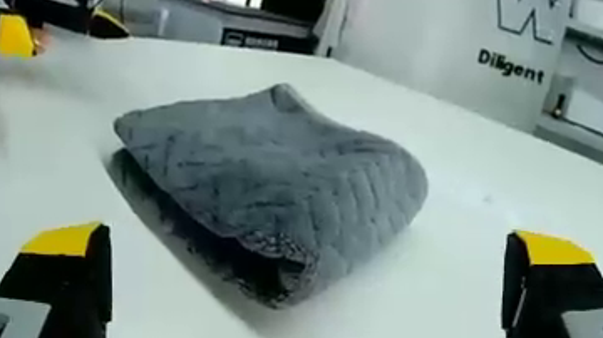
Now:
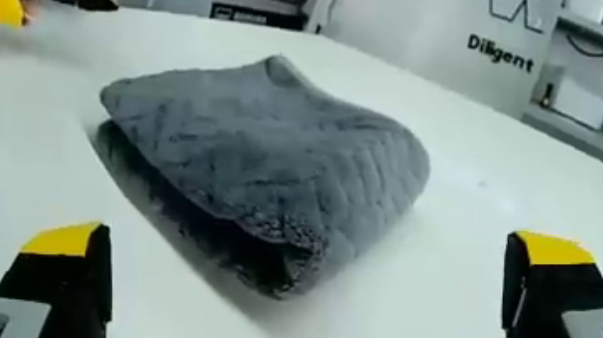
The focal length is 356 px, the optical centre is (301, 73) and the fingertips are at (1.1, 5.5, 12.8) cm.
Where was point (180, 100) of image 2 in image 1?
[189, 132]
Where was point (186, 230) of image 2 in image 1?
[194, 247]
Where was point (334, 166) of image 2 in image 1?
[329, 188]
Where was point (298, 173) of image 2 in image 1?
[294, 194]
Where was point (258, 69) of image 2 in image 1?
[264, 97]
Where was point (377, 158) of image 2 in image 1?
[372, 179]
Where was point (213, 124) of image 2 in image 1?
[219, 152]
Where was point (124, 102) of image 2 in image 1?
[137, 134]
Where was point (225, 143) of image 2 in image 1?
[228, 170]
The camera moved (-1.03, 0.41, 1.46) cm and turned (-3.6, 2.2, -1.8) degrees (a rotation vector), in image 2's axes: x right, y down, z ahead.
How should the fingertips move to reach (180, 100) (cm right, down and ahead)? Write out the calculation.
Match in image 1: (189, 132)
Lens distortion: small
With the camera's turn undone = (189, 132) rotated by (3.6, -2.2, 1.8) degrees = (173, 106)
Parallax in x = 173 - 180 = -7 px, too small to triangulate
Estimated depth ≈ 20.7 cm
Right of the camera ≈ -7.3 cm
Down from the camera ≈ 1.7 cm
From the fingertips = (right, down, depth) - fingertips = (-7.3, 1.7, 20.7) - (1.1, 5.5, 12.8) = (-8.4, -3.8, 7.9) cm
Between the fingers? no
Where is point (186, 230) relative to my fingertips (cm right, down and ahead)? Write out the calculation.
Match in image 1: (194, 247)
Lens distortion: too large to triangulate
Estimated depth ≈ 15.5 cm
Right of the camera ≈ -5.6 cm
Down from the camera ≈ 7.7 cm
From the fingertips = (right, down, depth) - fingertips = (-5.6, 7.7, 15.5) - (1.1, 5.5, 12.8) = (-6.7, 2.2, 2.7) cm
Between the fingers? no
